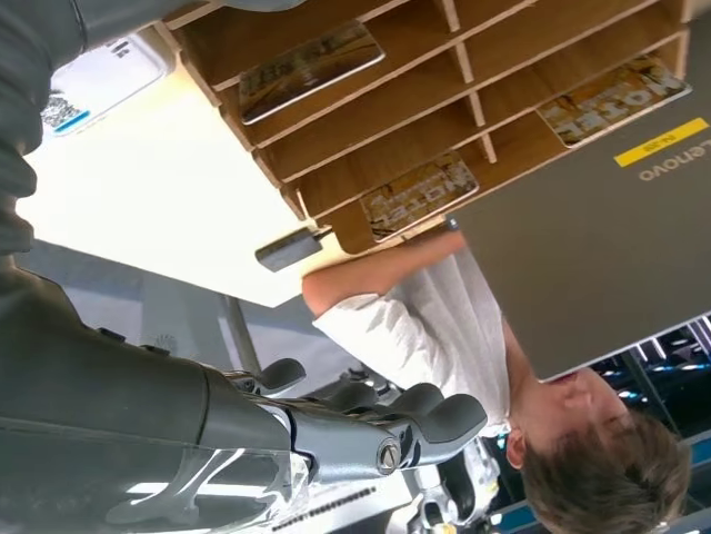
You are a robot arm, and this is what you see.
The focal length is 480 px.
which is deeper the surface at [554, 115] or the surface at [631, 180]

The surface at [631, 180].

Let me know the depth of the surface at [104, 85]. Measure in cm.

24.1 cm.

The surface at [408, 49] or the surface at [669, 287], which one's closer?

The surface at [408, 49].

Is it the case that the surface at [483, 464] lies farther from the camera than the surface at [650, 158]? Write 1 for yes and 0 for no.

1

